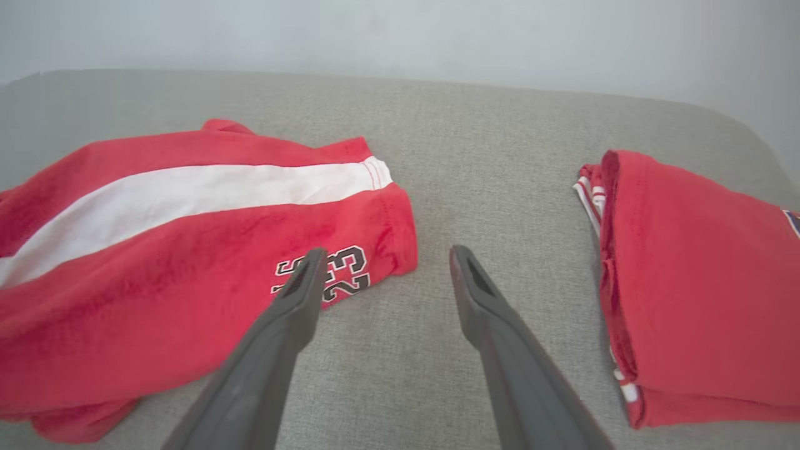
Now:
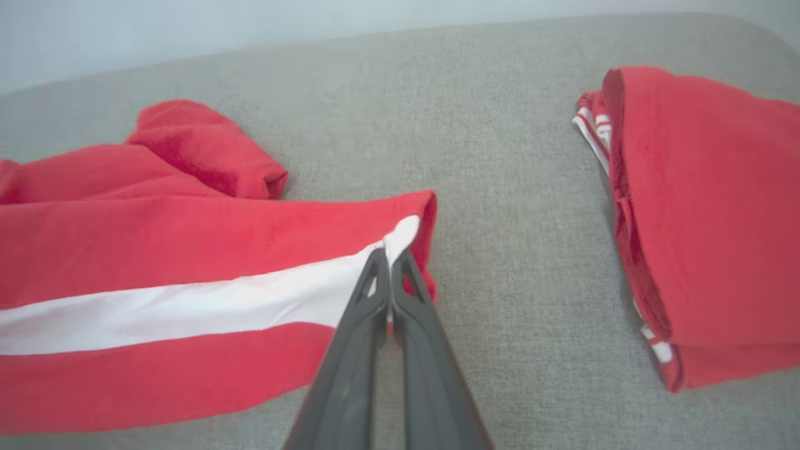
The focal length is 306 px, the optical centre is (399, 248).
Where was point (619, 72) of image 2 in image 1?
[616, 154]
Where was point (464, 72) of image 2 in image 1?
[485, 129]
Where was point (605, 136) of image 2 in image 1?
[599, 204]
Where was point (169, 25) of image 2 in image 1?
[217, 36]
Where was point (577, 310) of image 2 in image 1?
[561, 348]
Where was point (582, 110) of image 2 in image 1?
[582, 178]
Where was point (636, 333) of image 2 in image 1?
[609, 375]
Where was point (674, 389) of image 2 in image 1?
[636, 426]
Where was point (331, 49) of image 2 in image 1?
[370, 89]
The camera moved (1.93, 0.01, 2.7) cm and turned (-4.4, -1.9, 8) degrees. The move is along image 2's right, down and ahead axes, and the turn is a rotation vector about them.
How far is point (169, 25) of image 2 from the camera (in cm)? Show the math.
In image 1: (217, 36)
Lens distortion: too large to triangulate
Depth ≈ 45.5 cm
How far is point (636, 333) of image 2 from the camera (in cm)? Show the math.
In image 1: (609, 375)
Lens distortion: small
Corrected for the turn = (609, 375) rotated by (4.4, 1.9, -8) degrees = (633, 320)
Disparity in y = 320 − 333 = -13 px
Pixels from centre = 320 − 248 = 72 px
Depth = (focal length × move down − pixels from centre × move ahead) / disparity = (306 × 0.01 − 72 × 2.7) / (-13) = (3.06 − 194.4) / (-13) = -191.34 / (-13) = 14.7 cm
